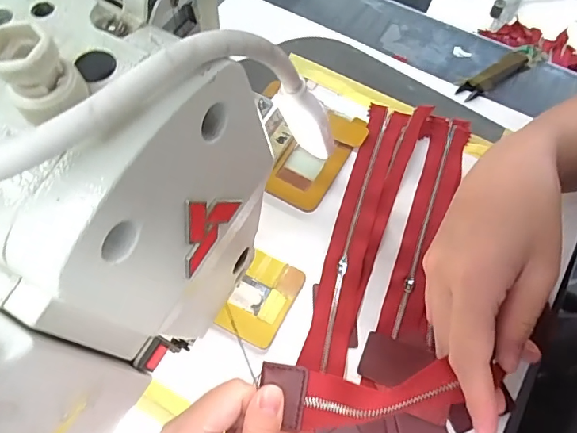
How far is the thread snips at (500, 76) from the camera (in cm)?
46.6
